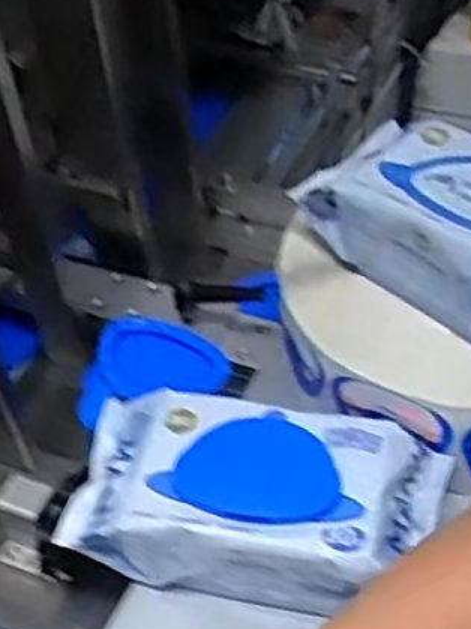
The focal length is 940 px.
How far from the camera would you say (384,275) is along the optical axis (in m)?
0.638

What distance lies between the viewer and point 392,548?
522 mm

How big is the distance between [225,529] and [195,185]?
17.19 inches

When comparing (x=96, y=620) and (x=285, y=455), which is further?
(x=96, y=620)

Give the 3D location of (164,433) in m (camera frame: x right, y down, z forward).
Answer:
(-0.043, 0.072, 0.572)

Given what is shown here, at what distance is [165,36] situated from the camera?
81.6 cm

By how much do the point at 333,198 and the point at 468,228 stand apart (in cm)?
10.7

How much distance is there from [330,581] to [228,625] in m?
0.083

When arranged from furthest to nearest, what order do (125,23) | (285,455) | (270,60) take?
(270,60)
(125,23)
(285,455)

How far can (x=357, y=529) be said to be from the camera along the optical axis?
50.9 cm

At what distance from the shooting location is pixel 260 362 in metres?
0.718

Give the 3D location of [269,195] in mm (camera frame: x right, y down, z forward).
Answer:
(31, -107, 882)

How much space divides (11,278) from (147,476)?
265 mm

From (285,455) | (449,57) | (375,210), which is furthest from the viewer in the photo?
(449,57)

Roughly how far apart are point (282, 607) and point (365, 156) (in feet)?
1.033

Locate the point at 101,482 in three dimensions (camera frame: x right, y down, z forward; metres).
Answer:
(-0.082, 0.103, 0.573)

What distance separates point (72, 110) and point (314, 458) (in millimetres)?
384

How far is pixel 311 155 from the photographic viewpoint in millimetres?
1114

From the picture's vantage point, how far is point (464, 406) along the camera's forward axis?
22.22 inches

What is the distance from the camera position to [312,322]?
0.608 m

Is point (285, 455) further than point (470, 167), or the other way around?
point (470, 167)

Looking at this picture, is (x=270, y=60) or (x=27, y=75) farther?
(x=270, y=60)

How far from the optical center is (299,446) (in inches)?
21.75
